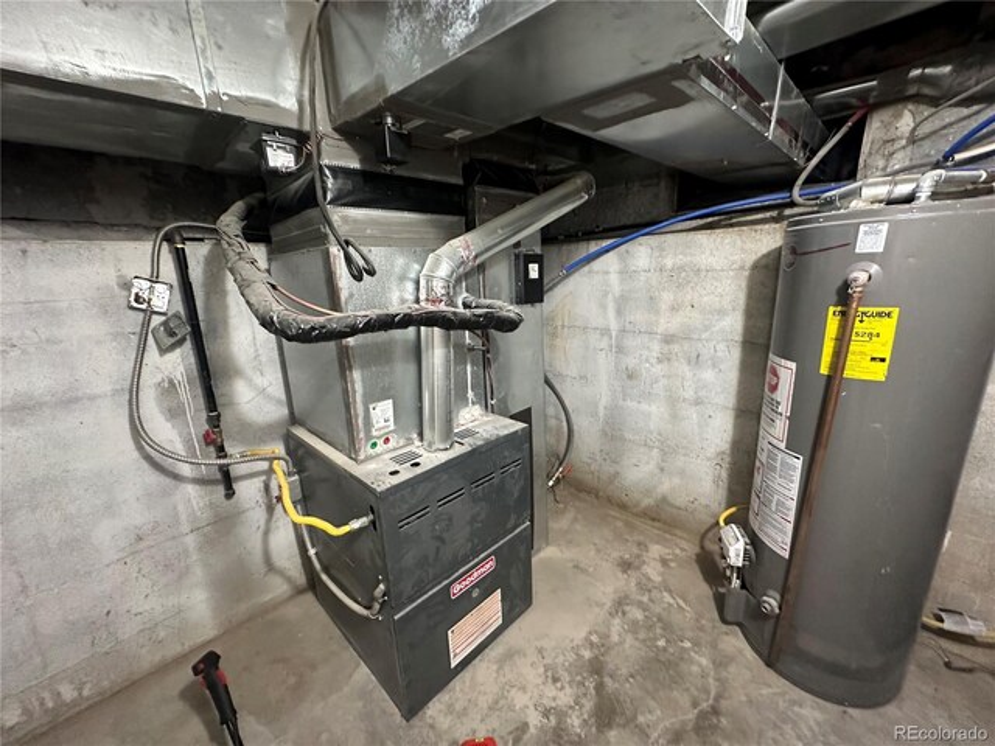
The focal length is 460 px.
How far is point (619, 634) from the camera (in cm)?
149.3
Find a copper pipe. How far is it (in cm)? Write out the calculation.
Pixel: (816, 460)
Edge pixels: (773, 662), (860, 271)
Size in the image = √((860 - 773)² + (662 - 271)²) = 401 px
Actual size ≈ 100.0 cm
Distance from the camera = focal length × actual size / size in the image = 460 × 100.0 / 401 = 114.7 cm
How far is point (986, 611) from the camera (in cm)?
137.0
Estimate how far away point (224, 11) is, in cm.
92.3
